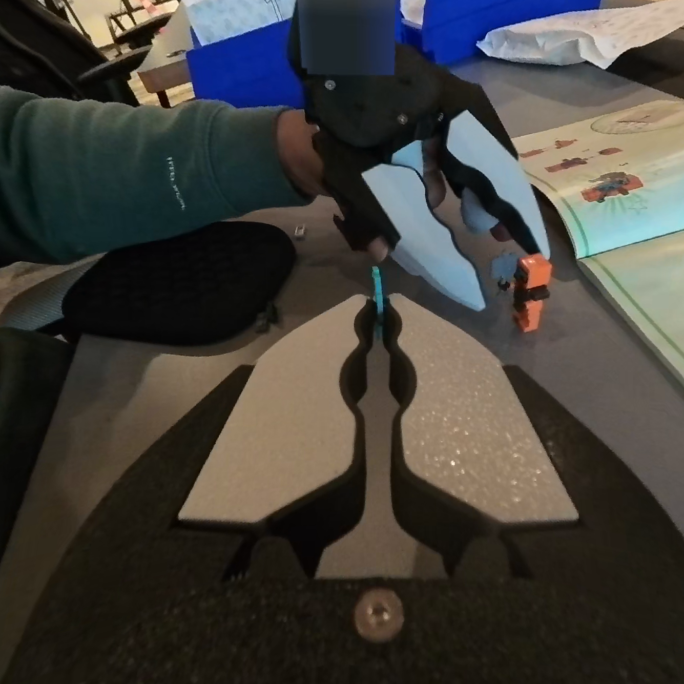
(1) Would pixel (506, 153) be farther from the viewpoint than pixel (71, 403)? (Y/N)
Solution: N.
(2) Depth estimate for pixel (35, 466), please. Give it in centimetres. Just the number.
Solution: 26.2
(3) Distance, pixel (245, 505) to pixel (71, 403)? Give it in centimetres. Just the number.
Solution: 27.3
